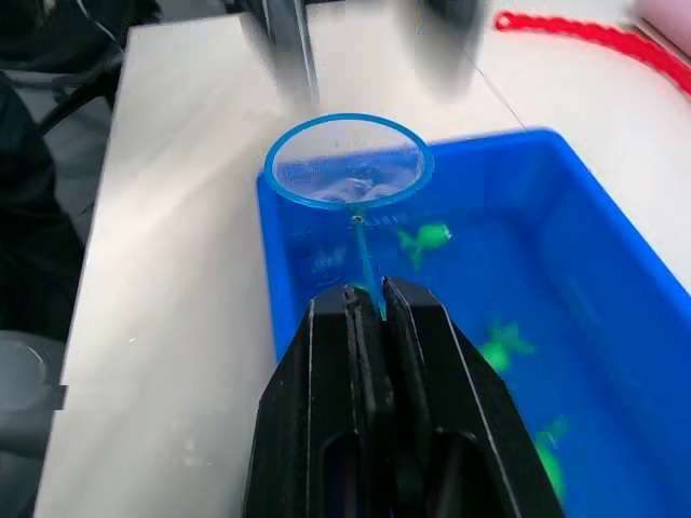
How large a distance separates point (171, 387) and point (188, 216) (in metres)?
0.15

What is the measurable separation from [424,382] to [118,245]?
338mm

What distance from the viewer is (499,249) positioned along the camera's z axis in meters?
0.30

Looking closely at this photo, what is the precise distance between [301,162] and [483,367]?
0.15 m

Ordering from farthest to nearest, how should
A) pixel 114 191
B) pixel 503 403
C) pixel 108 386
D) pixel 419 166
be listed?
pixel 114 191 > pixel 108 386 > pixel 419 166 > pixel 503 403

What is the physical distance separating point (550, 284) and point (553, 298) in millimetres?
11

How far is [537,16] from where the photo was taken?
0.52 meters

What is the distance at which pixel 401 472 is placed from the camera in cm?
6.0

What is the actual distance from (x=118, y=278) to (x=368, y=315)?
0.986 ft

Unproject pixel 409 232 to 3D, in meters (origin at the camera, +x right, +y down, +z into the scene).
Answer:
(0.045, -0.016, 0.298)

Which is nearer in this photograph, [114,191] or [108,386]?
[108,386]

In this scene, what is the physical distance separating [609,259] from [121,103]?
0.47m

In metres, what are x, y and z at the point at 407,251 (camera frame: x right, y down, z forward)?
(0.042, -0.003, 0.291)

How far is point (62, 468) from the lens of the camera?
238 mm

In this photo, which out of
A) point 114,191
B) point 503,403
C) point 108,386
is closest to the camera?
point 503,403

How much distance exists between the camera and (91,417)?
256 mm

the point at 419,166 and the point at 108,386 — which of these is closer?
the point at 419,166

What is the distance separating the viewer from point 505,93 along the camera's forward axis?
45.3 centimetres

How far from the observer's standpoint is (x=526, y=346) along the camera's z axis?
0.26 metres

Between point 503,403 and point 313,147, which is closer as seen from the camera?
point 503,403

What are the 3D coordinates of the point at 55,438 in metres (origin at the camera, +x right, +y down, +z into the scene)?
(-0.172, 0.108, 0.248)

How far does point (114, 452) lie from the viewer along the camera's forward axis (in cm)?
24.5

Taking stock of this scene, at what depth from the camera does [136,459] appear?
243 mm
